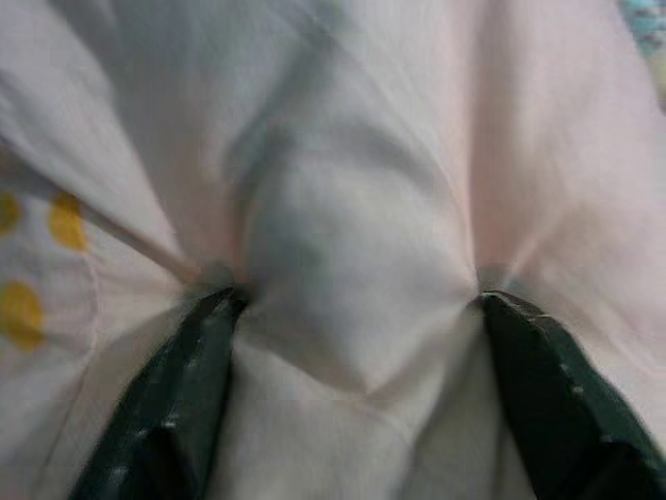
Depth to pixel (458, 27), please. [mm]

approximately 94 millimetres

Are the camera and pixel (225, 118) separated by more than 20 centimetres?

no

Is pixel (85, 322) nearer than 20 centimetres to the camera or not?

yes

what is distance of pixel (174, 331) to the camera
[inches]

approximately 3.2 inches

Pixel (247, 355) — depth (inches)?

approximately 3.6 inches

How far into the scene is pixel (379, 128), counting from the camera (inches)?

approximately 3.3 inches

